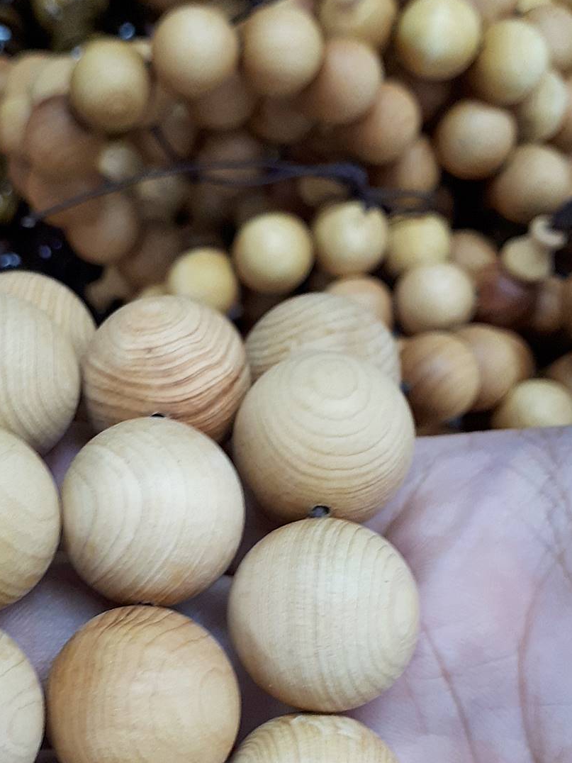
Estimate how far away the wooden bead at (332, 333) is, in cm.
14.3
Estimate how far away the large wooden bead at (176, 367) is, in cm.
13.3
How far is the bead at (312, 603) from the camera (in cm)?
11.6
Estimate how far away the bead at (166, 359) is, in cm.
13.3
